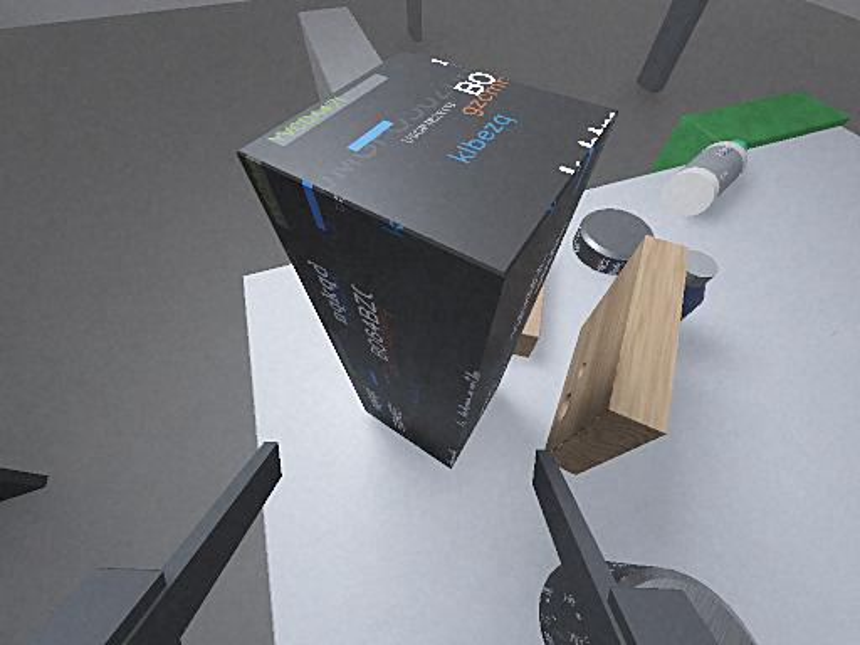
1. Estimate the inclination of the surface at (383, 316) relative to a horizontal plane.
about 90°
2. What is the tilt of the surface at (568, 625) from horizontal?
about 90°
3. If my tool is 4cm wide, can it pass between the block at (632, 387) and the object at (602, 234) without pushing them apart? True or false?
true
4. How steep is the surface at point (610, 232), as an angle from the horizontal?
about 0°
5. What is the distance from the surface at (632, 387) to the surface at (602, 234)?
about 26cm
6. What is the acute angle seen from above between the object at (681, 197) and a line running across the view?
about 42°
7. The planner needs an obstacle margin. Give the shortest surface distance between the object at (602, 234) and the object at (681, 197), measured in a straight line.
about 9cm
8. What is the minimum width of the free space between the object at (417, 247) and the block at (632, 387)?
about 6cm
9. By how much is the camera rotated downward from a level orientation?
about 58°
